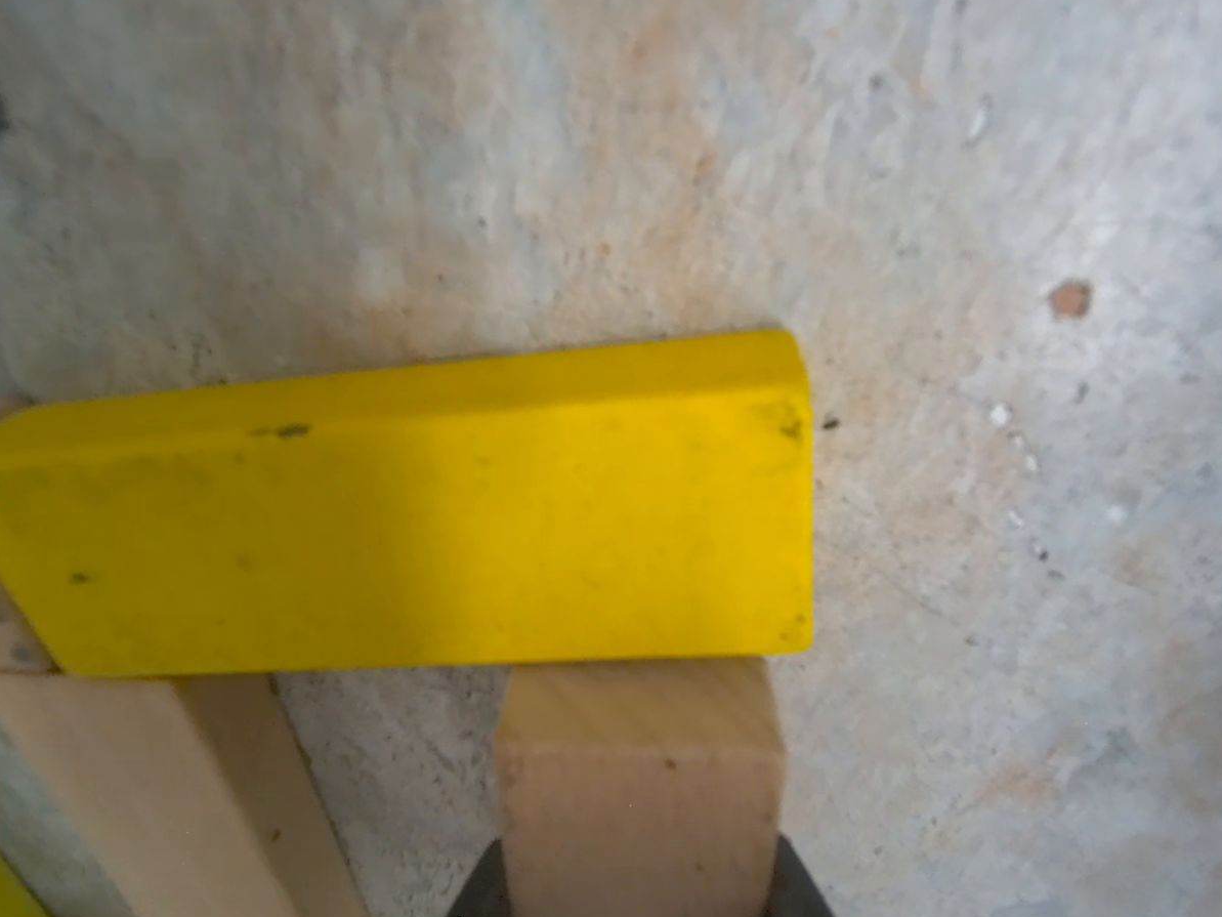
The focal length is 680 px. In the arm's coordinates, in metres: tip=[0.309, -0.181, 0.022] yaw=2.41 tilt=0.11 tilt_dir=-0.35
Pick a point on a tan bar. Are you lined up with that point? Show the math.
Tan bar: at (641, 815)
Spot straight below the gripper: (642, 856)
Offset right in the image ≈ 0.001 m
Offset up in the image ≈ 0.025 m
Image right, in the arm's axes = (cos(yaw), sin(yaw)) = (cos(2.41), sin(2.41)) = (-0.744, 0.668)
Image up, in the arm's axes = (-sin(yaw), cos(yaw)) = (-0.668, -0.744)
Move = offset right × image right + offset up × image up = 0.001 × (-0.744, 0.668) + 0.025 × (-0.668, -0.744) = (-0.017, -0.018) m
Target = tip + move = (0.309, -0.181) + (-0.017, -0.018) = (0.292, -0.199) m
Length of the move = √((-0.017)² + (-0.018)²) = 0.025 m
Lined up (within 0.02 m)? 0.025 ≥ 0.02, so no
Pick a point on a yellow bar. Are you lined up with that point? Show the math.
Yellow bar: at (380, 507)
Spot straight below the gripper: (642, 856)
Offset right in the image ≈ -0.025 m
Offset up in the image ≈ 0.054 m
Image right, in the arm's axes = (cos(yaw), sin(yaw)) = (cos(2.41), sin(2.41)) = (-0.744, 0.668)
Image up, in the arm's axes = (-sin(yaw), cos(yaw)) = (-0.668, -0.744)
Move = offset right × image right + offset up × image up = -0.025 × (-0.744, 0.668) + 0.054 × (-0.668, -0.744) = (-0.017, -0.057) m
Target = tip + move = (0.309, -0.181) + (-0.017, -0.057) = (0.292, -0.238) m
Length of the move = √((-0.017)² + (-0.057)²) = 0.059 m
Lined up (within 0.02 m)? 0.059 ≥ 0.02, so no
